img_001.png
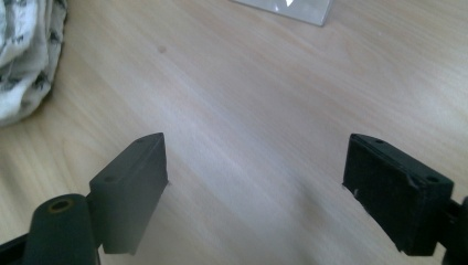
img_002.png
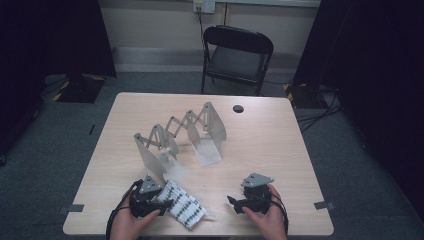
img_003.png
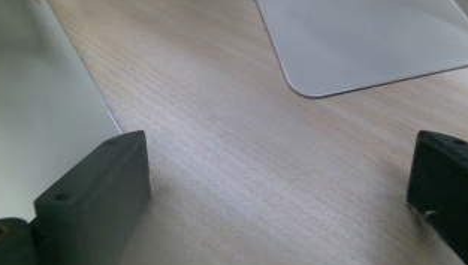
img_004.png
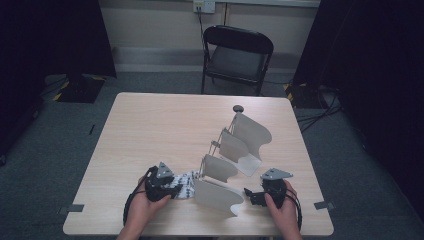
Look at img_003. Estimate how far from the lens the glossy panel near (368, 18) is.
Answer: 5.3 inches
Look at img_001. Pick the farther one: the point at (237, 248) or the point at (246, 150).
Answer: the point at (246, 150)
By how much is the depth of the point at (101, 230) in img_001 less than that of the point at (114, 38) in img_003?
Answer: 2.9 inches
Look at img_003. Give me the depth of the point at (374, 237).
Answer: 3.7 inches
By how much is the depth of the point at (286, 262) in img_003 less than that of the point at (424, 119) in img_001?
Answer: 2.2 inches
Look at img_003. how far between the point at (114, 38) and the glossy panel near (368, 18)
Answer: 4.2 inches
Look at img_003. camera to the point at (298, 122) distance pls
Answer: 4.5 inches
